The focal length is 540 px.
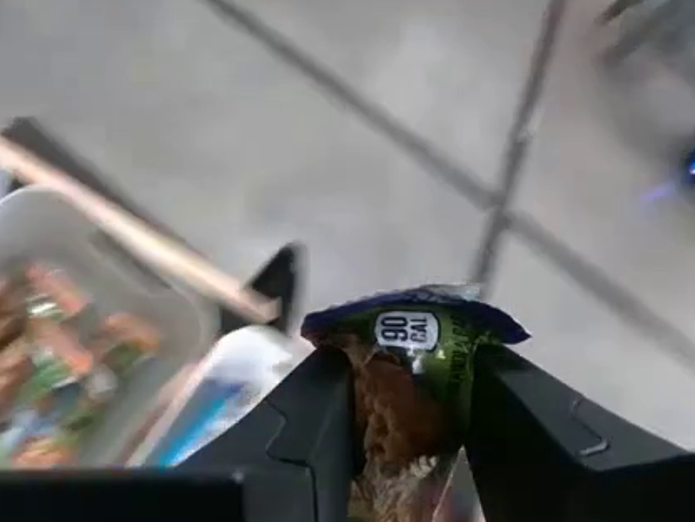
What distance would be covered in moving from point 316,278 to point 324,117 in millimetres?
578

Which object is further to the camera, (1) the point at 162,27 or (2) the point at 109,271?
(1) the point at 162,27

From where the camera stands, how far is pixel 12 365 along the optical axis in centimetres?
31.9

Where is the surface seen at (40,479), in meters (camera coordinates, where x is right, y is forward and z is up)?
(-0.020, 0.035, -0.014)

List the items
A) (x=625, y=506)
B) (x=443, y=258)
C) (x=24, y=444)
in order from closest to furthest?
1. (x=625, y=506)
2. (x=24, y=444)
3. (x=443, y=258)

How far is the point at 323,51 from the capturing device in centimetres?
181.8

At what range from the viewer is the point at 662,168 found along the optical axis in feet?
8.45

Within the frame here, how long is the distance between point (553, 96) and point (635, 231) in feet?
2.25

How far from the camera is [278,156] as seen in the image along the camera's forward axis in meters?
1.56

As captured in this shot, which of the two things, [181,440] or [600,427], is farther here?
[181,440]

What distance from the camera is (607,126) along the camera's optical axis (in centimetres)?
249.1

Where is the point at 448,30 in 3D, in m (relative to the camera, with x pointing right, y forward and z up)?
(0.419, 2.237, 0.952)

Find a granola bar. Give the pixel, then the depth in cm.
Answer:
(406, 372), 8.7 cm

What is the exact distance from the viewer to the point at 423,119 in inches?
75.62

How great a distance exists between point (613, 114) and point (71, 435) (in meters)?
2.78

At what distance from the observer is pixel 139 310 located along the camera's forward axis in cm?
37.9

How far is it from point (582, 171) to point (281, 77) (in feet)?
4.30

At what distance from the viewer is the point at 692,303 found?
2209 mm
